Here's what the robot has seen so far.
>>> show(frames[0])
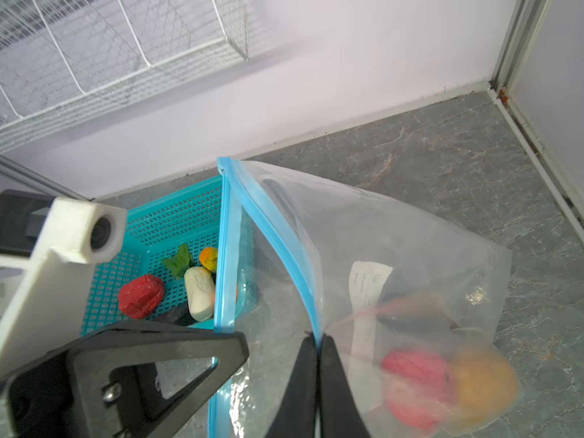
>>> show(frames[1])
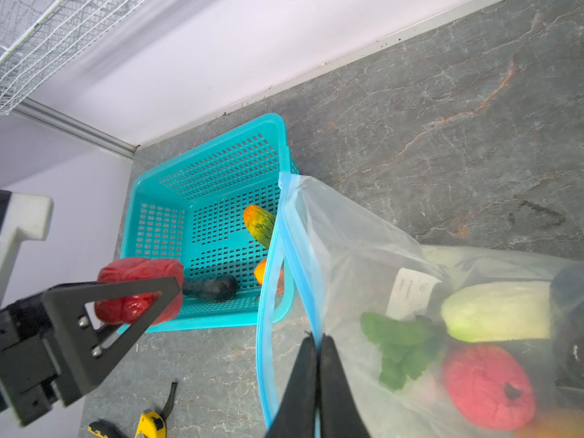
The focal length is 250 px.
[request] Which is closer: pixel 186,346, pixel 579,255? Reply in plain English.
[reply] When pixel 186,346 and pixel 579,255 are compared by distance to the camera, the closer is pixel 579,255.
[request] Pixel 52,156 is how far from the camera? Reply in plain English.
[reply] The depth at pixel 52,156 is 66.7 cm.
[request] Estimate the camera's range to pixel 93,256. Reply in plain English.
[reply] The camera's distance to pixel 93,256 comes out to 69.6 cm.
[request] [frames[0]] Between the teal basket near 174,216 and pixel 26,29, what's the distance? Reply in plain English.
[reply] Between the teal basket near 174,216 and pixel 26,29, the distance is 35.5 cm.
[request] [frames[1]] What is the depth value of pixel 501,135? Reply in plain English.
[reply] The z-distance from the camera to pixel 501,135 is 28.1 cm.
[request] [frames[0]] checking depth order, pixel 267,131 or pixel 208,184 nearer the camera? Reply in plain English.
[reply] When pixel 267,131 and pixel 208,184 are compared by distance to the camera, the closer is pixel 208,184.
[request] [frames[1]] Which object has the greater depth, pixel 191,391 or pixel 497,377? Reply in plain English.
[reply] Between pixel 497,377 and pixel 191,391, the one that lies farther from the camera is pixel 191,391.
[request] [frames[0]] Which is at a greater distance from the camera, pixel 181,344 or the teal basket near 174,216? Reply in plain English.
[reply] Ranking pixel 181,344 and the teal basket near 174,216 by depth, the farther comes out as the teal basket near 174,216.
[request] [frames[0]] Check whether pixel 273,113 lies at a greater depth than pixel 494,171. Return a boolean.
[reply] True
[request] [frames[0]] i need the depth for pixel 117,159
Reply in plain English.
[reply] From the look of it, pixel 117,159 is 70.4 cm from the camera.
